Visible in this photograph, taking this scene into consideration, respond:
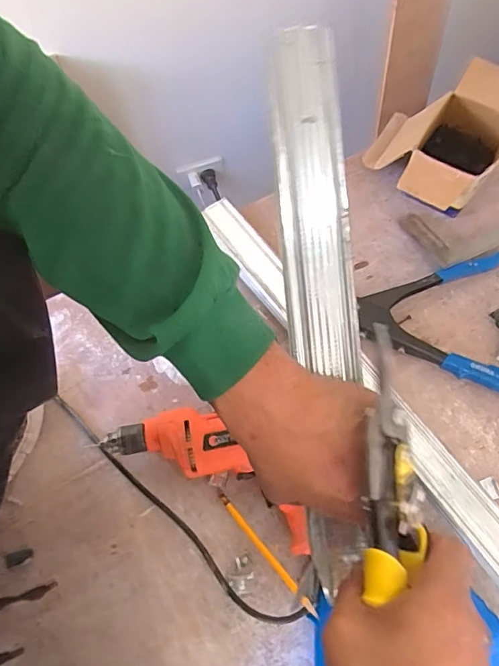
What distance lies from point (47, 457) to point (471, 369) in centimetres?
52.2

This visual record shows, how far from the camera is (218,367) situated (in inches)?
10.78

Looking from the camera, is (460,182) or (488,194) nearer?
(460,182)

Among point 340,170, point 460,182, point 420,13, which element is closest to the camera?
point 340,170

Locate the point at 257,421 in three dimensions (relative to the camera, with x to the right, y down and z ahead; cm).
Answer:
(0.5, 5.3, 28.4)

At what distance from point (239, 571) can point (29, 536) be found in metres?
0.246

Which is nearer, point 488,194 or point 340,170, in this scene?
point 340,170

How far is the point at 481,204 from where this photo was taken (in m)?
0.669

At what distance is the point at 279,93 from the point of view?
335 millimetres

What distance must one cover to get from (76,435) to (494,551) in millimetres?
480

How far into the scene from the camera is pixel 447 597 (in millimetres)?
257

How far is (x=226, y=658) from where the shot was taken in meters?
0.496

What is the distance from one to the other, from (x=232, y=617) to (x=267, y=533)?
3.67 inches

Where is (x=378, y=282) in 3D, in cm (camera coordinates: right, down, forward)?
(17.4, -6.8, 64.7)

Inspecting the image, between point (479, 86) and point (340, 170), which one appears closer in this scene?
point (340, 170)

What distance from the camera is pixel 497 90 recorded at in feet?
2.089

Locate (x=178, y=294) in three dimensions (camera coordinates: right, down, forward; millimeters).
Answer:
(-38, -20, 260)

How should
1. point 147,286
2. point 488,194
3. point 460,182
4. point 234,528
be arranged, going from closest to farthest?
point 147,286 → point 234,528 → point 460,182 → point 488,194

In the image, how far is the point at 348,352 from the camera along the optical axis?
35.0cm

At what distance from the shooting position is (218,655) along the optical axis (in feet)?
1.631

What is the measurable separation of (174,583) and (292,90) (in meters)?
0.497

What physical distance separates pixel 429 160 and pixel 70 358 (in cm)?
52.2

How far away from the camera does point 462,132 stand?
26.94 inches
